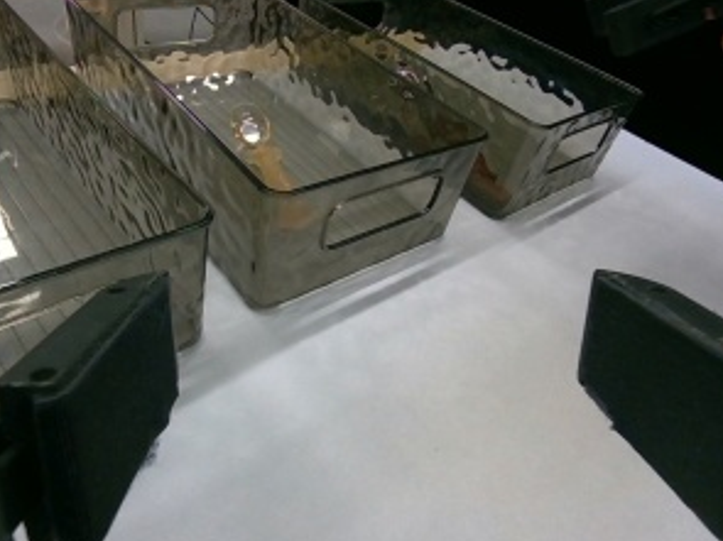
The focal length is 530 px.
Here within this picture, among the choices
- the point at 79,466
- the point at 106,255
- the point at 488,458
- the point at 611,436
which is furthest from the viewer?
the point at 611,436

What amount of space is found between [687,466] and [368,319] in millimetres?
213

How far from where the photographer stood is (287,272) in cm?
26.4

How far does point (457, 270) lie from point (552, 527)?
0.155 metres

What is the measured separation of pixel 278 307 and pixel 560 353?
158 millimetres

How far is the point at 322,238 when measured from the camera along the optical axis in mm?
263

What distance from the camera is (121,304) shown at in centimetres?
8.3

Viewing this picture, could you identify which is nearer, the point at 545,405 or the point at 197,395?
the point at 197,395

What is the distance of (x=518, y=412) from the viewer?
10.40 inches

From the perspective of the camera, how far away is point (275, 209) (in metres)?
0.228

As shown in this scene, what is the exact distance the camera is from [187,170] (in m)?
0.277

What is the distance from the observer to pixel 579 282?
0.354m

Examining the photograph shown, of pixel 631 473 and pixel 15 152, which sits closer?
pixel 631 473

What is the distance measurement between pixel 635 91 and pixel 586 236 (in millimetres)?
129

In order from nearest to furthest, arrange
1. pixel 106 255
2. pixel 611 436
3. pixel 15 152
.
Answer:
pixel 106 255 < pixel 611 436 < pixel 15 152

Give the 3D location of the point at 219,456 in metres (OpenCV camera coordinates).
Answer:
(-0.058, 0.075, 0.213)

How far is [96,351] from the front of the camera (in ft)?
0.231

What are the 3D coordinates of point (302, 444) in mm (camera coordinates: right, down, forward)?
(-25, 74, 226)

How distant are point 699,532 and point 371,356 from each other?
0.530ft

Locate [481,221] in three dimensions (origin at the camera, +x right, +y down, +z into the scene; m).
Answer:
(0.084, -0.035, 0.380)

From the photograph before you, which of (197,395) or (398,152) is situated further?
(398,152)

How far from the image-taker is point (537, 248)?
1.219 feet

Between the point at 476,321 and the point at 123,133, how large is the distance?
0.682ft
